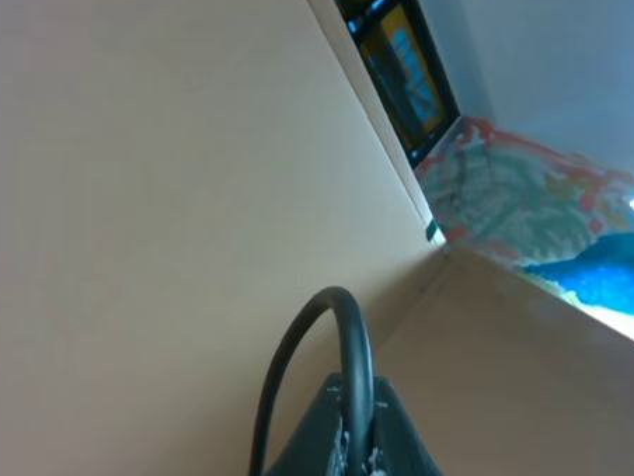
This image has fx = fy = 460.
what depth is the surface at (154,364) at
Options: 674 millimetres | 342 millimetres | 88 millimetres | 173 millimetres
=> 674 millimetres
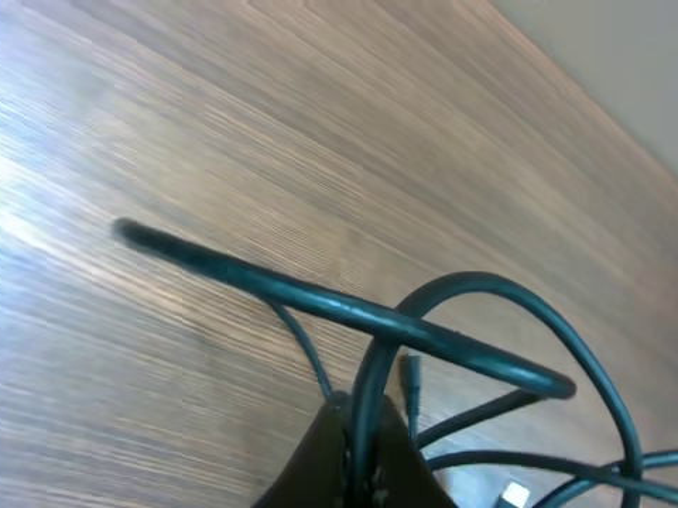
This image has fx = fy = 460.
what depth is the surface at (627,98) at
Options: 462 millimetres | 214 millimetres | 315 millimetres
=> 462 millimetres
